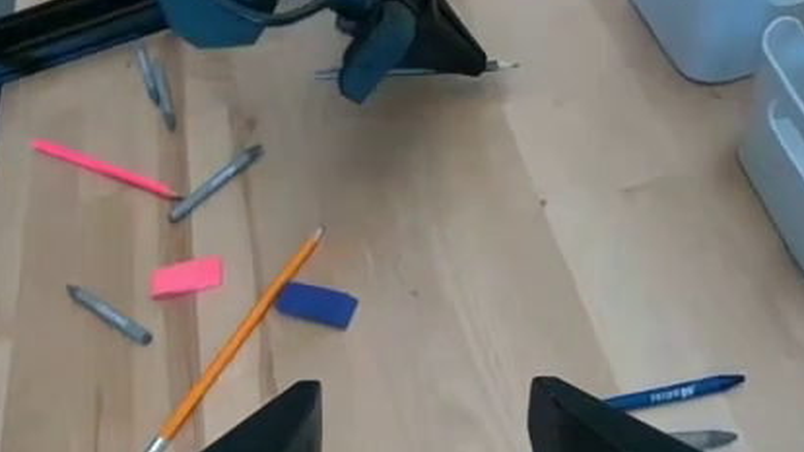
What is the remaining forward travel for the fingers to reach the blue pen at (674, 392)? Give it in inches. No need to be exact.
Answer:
approx. 8 inches
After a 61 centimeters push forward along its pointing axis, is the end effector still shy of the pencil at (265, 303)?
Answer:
nope
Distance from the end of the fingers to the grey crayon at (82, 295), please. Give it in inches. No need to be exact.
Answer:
approx. 15 inches
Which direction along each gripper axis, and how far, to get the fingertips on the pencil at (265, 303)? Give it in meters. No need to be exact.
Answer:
0.07 meters to the left, 0.09 meters down, 0.28 meters forward
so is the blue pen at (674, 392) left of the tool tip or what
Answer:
nope
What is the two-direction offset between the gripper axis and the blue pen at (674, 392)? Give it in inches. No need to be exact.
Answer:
6 inches to the right, 4 inches down
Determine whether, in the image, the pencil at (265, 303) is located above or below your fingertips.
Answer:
above
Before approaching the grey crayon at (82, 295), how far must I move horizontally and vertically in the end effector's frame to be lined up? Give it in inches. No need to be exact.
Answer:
8 inches to the left, 4 inches down
